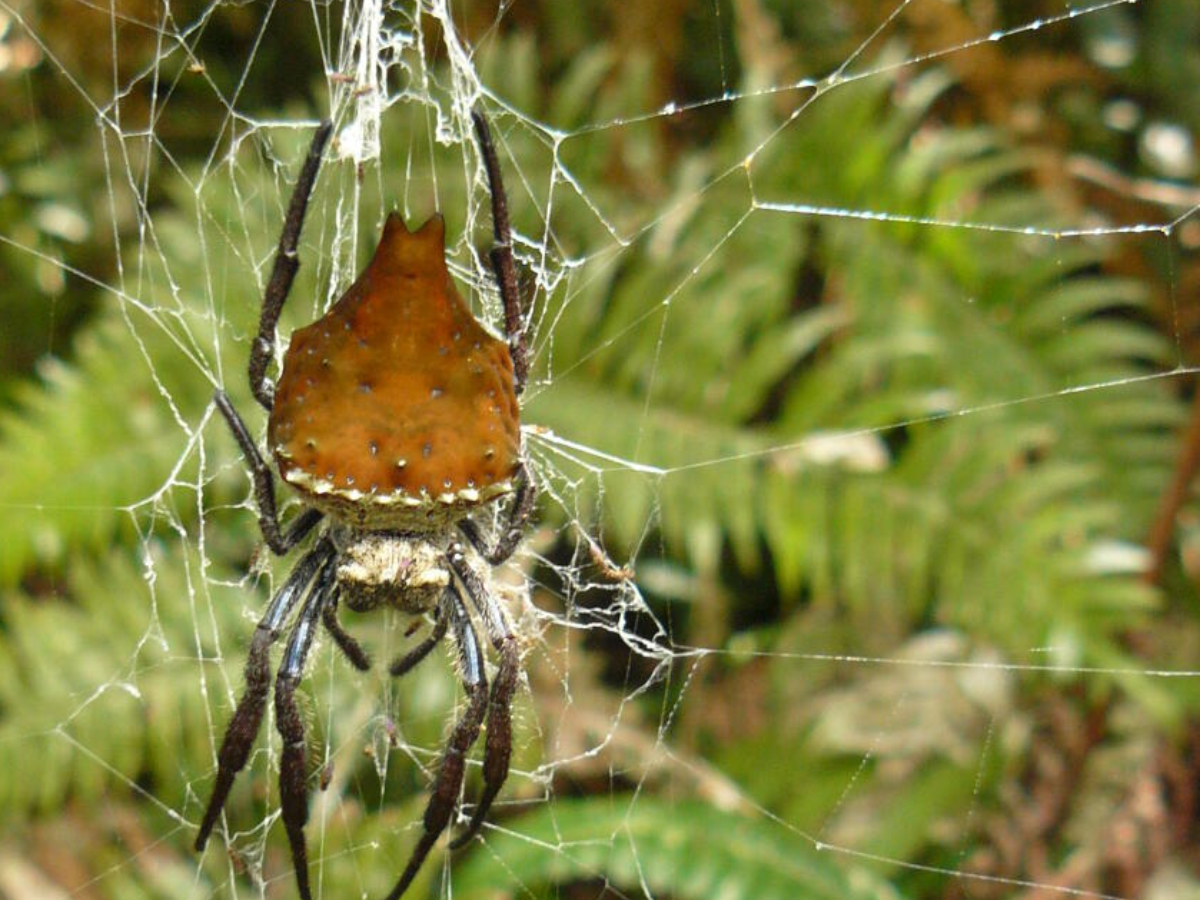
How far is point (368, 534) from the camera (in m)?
0.13
